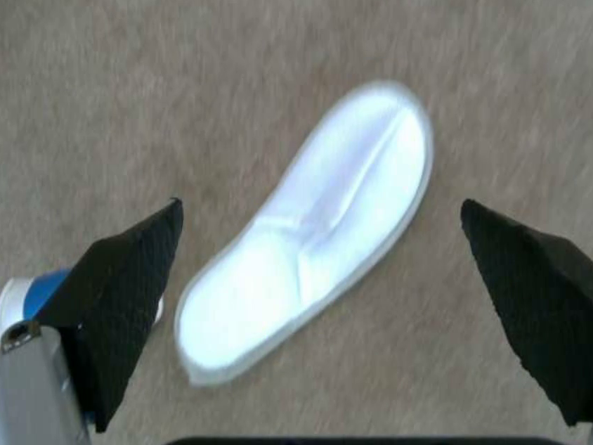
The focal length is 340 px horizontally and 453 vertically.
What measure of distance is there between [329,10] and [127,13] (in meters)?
0.299

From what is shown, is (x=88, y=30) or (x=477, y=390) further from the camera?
(x=88, y=30)

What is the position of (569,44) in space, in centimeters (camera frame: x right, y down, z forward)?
(26.9, -13.1, 33.1)

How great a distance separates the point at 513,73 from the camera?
338mm

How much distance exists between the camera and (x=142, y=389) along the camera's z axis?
0.367 meters

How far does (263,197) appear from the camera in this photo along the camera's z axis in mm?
377

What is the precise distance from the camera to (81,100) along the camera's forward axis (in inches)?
18.55

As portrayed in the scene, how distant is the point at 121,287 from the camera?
0.083m

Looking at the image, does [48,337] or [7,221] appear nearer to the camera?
[48,337]

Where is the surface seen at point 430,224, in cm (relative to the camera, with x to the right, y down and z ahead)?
(12.9, 0.1, 33.0)

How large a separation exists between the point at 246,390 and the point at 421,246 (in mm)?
201

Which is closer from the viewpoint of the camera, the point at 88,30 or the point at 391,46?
the point at 391,46

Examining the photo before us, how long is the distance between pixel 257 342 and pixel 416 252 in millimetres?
164

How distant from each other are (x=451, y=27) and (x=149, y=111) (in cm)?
37.0

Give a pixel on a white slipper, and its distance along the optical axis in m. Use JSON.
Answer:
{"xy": [310, 242], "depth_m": 0.327}

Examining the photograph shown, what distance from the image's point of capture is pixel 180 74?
1.447 ft

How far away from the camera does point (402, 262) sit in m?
0.329

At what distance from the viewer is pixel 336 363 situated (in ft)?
1.070
